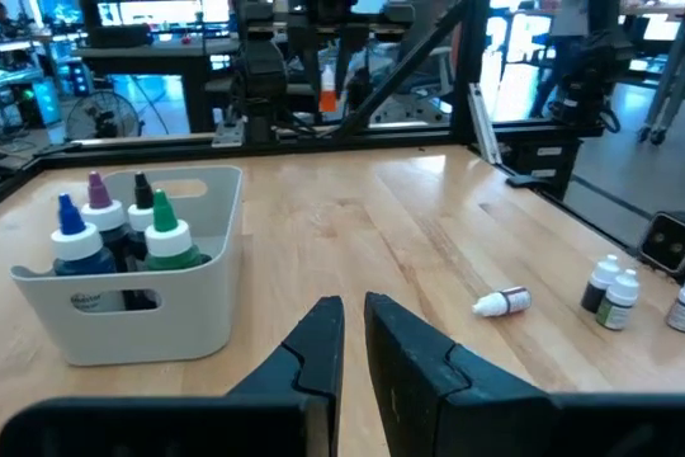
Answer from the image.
Prompt: When the small bottle at (619, 300) is spotted after the white cap at (75, 246) during a straight side-to-side glance across the photo, toward which side, left or right, is the glance moving?
A) left
B) right
Response: B) right

Prompt: To grab the white cap at (75, 246), should the operator jog the gripper to the right or left, as seen in the camera image?
A) right
B) left
Response: B) left

Prompt: Relative to the small bottle at (619, 300), is a leftward gripper move in the camera view a move toward or away from it?
A) away from
B) toward
Response: A) away from

